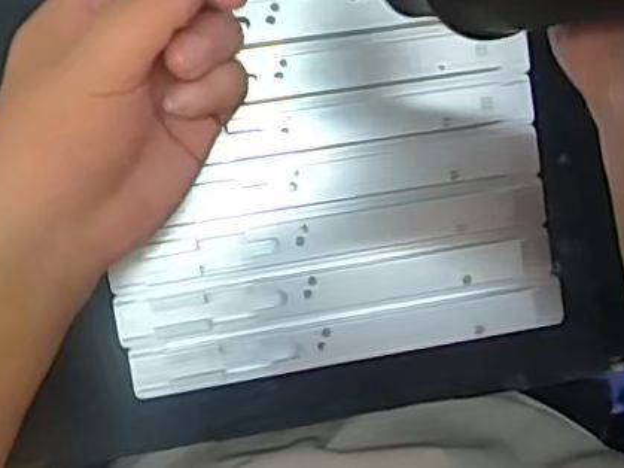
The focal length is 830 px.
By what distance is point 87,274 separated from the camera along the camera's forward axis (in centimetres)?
33.1

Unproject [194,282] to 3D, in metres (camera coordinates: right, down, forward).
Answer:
(-0.056, 0.023, 0.397)

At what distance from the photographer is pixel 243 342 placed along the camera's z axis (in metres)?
0.40

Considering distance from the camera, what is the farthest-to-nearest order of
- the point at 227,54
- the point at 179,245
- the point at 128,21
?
the point at 179,245, the point at 227,54, the point at 128,21

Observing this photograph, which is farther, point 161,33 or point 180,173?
point 180,173

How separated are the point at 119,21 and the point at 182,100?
1.65 inches

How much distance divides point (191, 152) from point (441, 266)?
0.14 metres

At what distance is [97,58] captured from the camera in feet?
0.92

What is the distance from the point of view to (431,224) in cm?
40.4

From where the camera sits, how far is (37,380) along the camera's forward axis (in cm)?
35.1

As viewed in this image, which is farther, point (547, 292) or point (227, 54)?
point (547, 292)

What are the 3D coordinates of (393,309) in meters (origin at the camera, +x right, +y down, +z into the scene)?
(0.040, 0.037, 0.406)

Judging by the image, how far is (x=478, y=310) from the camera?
410 mm

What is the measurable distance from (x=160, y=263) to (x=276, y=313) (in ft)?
0.20

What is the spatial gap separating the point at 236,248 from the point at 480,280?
0.400 ft

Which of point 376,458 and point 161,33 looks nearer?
point 161,33

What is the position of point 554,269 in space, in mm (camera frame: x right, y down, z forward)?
(126, 18, 426)

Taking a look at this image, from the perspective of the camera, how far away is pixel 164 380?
15.76 inches

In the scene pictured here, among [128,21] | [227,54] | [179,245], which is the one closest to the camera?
[128,21]

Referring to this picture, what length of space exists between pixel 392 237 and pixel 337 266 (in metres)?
0.03

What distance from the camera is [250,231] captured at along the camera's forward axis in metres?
0.40

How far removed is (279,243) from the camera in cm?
39.5

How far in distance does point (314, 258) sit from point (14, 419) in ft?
0.49
